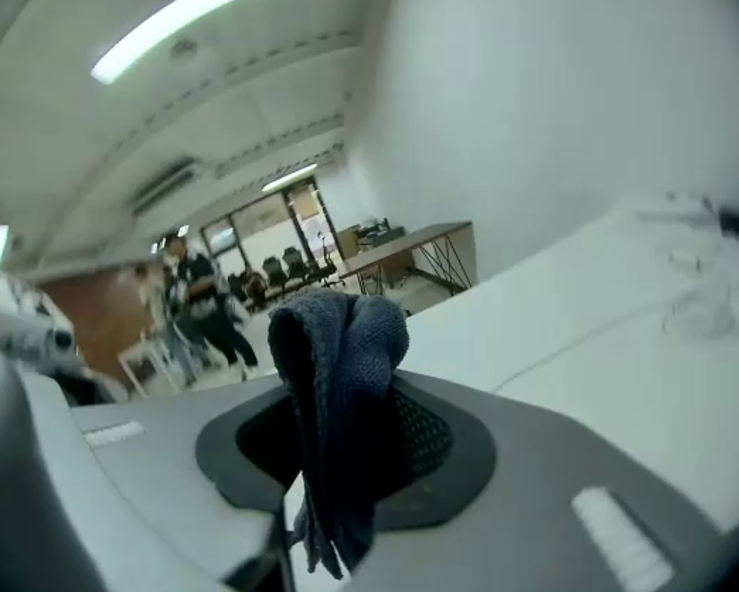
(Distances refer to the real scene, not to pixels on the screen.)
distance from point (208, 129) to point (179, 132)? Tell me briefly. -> The distance is about 1.2 feet.
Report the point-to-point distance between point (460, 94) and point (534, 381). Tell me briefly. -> Just about 4.4 feet.
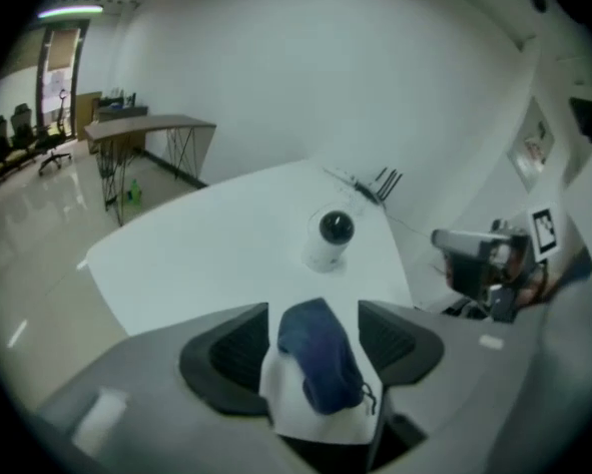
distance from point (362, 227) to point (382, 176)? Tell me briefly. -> The distance is about 2.1 feet.
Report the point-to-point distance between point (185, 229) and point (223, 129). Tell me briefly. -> Just about 4.2 feet.
